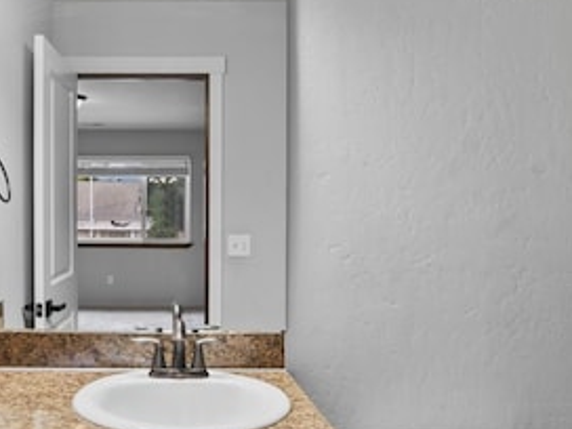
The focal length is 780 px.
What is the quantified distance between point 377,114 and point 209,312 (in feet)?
2.17

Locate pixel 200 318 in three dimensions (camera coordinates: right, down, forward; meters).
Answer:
(-0.22, 0.27, 2.01)

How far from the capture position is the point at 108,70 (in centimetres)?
197

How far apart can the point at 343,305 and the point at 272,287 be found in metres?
0.19

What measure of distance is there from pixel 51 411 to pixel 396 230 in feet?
3.19

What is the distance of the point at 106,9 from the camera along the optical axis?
77.2 inches

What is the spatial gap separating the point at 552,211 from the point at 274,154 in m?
0.71

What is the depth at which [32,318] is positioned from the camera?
194 cm

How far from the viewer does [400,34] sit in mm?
2051

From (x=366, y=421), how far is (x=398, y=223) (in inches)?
20.0

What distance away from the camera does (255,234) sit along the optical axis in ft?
6.66

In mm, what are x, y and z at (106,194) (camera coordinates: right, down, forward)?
(-474, -53, 2011)

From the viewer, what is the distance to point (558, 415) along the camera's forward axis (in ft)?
6.93

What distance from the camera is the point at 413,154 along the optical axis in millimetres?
2057

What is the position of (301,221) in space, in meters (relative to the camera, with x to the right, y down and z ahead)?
(0.03, 0.02, 2.03)

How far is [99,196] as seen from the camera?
79.4 inches

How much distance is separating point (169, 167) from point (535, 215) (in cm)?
94

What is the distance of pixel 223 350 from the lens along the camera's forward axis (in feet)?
6.58
